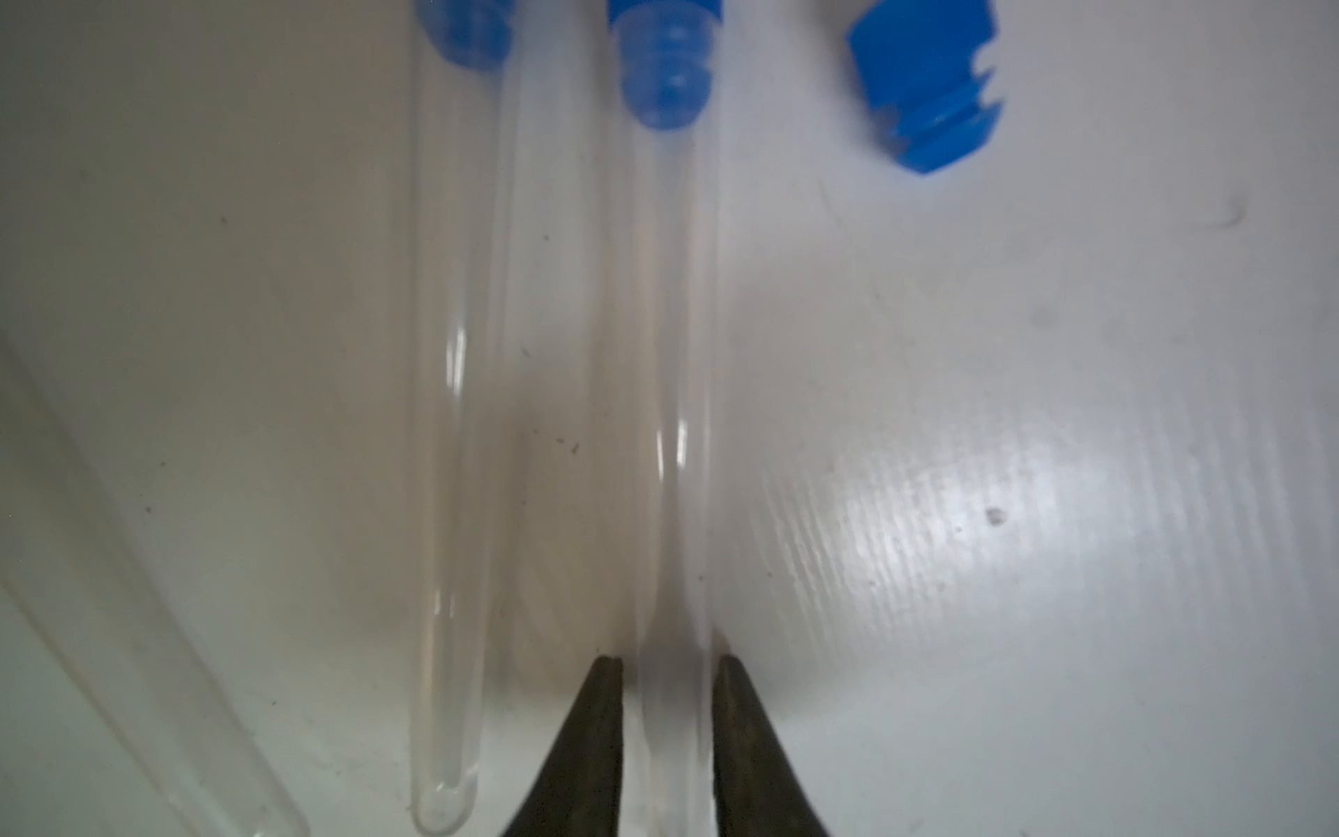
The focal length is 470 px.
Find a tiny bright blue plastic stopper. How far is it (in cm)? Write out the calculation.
Position in the image: (467, 27)
Endpoints: (427, 35), (512, 35)
Size in the image = 512 - 427 = 85 px
Real size: about 1.3 cm
Depth = focal length * real size / size in the image = 470 * 1.3 / 85 = 7.2 cm
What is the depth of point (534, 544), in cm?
9.3
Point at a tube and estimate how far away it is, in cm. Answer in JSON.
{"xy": [676, 65], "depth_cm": 6.7}
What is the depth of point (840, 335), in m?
0.076
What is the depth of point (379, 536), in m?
0.096
